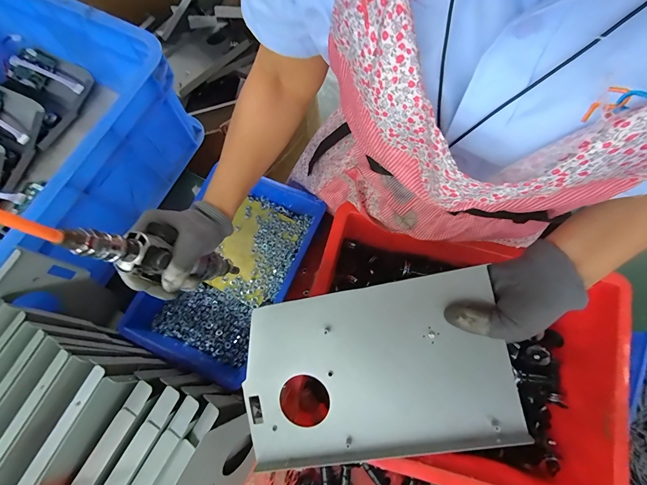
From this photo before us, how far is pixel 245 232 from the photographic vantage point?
0.535m

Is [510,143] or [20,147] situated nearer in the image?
[510,143]

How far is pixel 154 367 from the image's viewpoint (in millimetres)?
395

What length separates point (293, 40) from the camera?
0.289 meters

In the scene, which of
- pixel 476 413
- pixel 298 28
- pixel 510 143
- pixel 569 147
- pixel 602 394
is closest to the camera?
pixel 569 147

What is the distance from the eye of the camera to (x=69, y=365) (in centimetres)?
31.4

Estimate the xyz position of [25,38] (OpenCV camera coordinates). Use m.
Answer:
(-0.568, -0.389, 0.591)

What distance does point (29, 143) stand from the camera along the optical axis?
0.544m

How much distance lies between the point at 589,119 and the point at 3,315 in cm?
52.7

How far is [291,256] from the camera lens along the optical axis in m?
0.525

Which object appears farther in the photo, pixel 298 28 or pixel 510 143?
pixel 298 28

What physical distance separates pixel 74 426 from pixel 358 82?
1.323 feet

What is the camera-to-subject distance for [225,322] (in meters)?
0.499

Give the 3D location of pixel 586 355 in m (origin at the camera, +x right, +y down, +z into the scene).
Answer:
(0.361, 0.155, 0.425)

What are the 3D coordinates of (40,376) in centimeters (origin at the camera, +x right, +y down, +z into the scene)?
(-28.4, 13.4, 31.2)

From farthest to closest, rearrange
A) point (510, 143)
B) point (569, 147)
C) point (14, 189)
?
point (14, 189) → point (510, 143) → point (569, 147)

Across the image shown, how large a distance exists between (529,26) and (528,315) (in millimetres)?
227

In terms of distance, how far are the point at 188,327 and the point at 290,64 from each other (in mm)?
416

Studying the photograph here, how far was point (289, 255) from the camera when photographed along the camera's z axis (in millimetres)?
526

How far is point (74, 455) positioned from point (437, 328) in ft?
1.272

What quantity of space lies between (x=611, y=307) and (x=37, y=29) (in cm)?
101.6

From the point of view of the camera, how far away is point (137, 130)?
462mm

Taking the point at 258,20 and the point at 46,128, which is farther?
the point at 46,128
